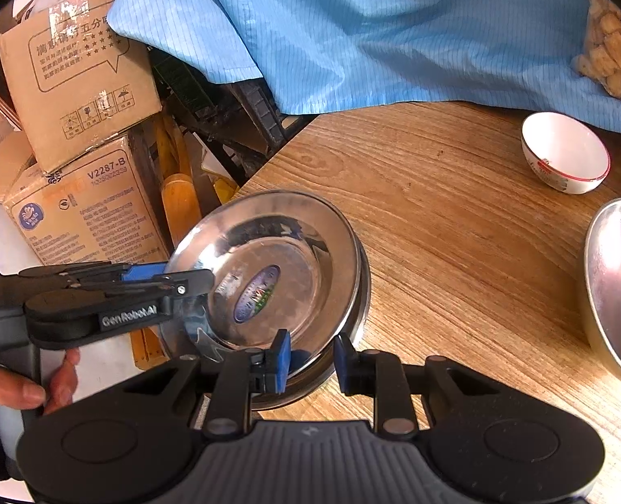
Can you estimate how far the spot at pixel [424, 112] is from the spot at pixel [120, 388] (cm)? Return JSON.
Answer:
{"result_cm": 36.0}
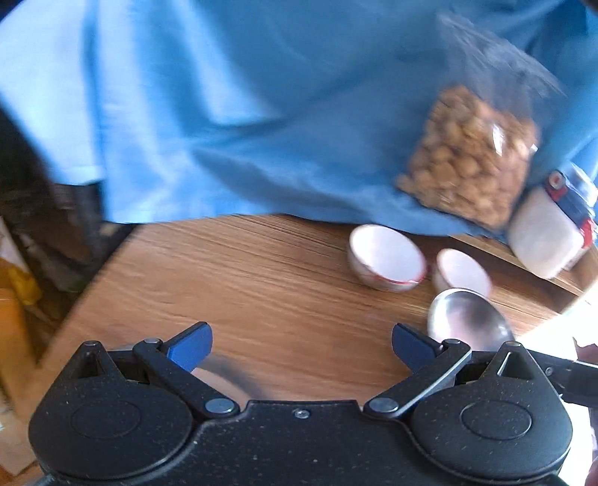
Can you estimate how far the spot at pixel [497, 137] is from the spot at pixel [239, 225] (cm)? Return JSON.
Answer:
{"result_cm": 32.7}
